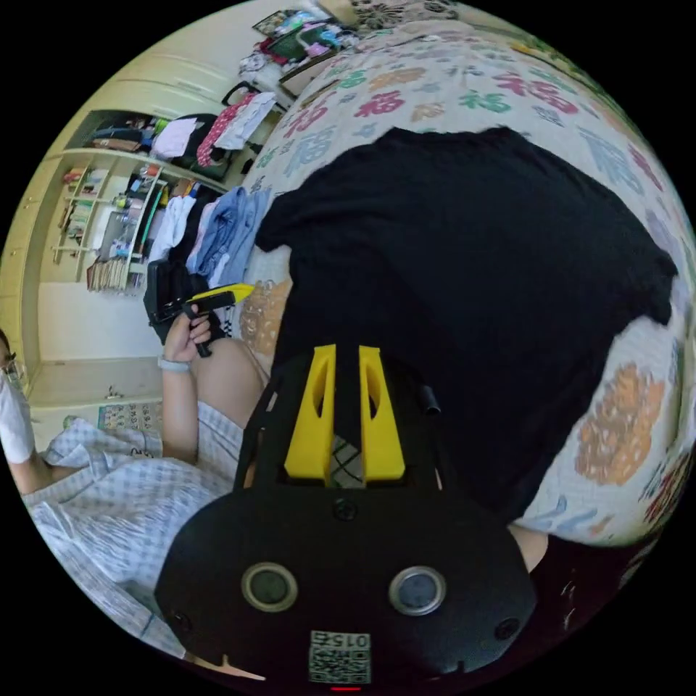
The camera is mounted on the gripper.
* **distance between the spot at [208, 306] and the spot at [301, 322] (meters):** 0.15
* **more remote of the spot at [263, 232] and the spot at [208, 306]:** spot at [263, 232]
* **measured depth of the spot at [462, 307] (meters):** 0.18
